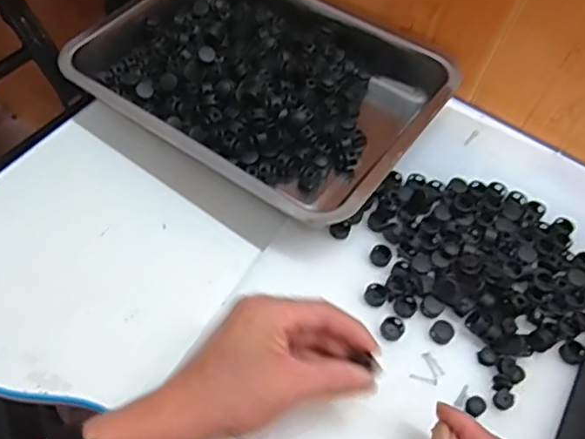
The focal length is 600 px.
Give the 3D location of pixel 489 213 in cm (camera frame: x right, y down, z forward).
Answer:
(16.8, -0.5, 52.5)

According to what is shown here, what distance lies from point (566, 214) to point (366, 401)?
0.252 metres

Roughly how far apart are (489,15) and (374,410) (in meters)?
0.373

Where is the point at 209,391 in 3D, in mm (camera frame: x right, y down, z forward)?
(-50, 103, 353)

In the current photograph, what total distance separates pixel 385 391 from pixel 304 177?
0.195 meters

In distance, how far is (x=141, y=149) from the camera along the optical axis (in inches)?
20.98

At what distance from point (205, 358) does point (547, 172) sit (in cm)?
36.9

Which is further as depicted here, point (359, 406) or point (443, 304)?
point (443, 304)

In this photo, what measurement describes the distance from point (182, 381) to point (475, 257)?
0.255 meters

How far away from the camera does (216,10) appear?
626 mm

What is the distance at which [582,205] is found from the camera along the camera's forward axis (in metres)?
0.540

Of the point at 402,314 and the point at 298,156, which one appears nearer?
the point at 402,314

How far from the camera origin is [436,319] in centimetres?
46.8

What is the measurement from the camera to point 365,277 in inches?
19.27

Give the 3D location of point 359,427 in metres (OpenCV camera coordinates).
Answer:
(0.046, 0.144, 0.415)

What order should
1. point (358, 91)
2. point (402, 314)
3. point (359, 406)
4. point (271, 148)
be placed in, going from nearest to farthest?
point (359, 406), point (402, 314), point (271, 148), point (358, 91)

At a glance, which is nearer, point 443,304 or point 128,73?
point 443,304

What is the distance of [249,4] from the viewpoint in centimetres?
63.8

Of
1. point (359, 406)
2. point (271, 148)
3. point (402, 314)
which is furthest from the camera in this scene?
point (271, 148)

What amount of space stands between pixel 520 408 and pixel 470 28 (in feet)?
1.139

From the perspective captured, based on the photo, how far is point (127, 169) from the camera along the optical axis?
530mm

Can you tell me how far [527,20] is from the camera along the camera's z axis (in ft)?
1.787

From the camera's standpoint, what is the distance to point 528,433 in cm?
42.9
